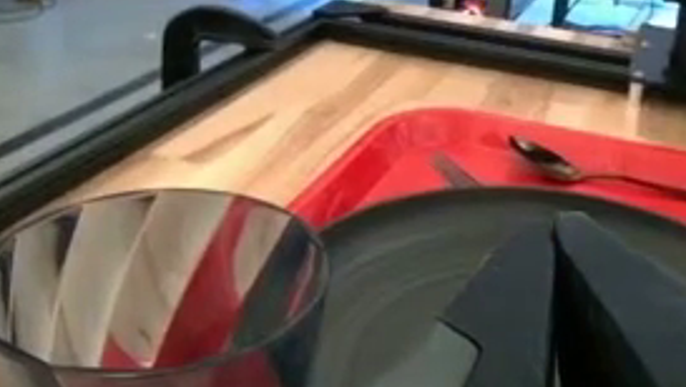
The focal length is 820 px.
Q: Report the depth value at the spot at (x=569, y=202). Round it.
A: 0.44 m.
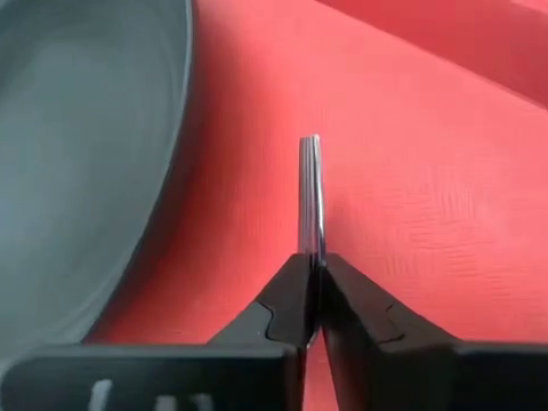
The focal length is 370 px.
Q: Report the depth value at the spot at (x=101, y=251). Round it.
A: 0.16 m.
